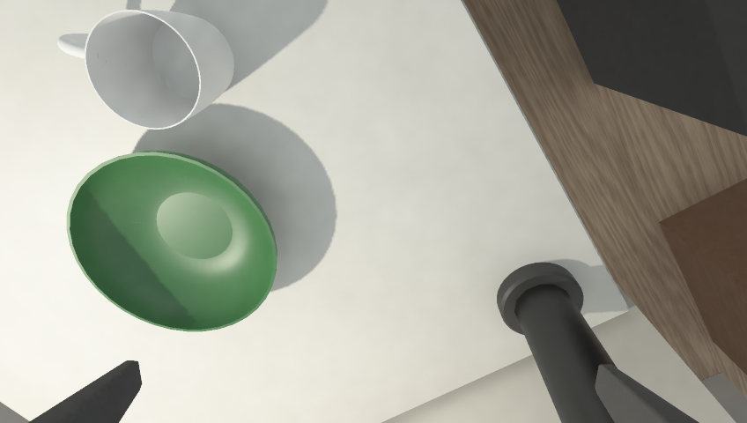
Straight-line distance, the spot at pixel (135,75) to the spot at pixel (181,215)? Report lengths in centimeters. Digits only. 14.8
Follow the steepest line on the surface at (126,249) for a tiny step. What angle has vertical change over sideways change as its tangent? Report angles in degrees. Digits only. 38
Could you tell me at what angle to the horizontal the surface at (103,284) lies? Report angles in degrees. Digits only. 78
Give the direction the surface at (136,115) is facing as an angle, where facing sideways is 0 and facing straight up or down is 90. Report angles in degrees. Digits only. 0
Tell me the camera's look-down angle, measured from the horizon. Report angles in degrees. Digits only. 64
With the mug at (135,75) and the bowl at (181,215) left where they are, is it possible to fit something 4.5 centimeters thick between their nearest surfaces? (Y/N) N
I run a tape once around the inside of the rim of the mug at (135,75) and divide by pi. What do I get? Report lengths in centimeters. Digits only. 7.8
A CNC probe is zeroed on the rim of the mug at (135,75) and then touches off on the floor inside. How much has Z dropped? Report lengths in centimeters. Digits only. 8.4
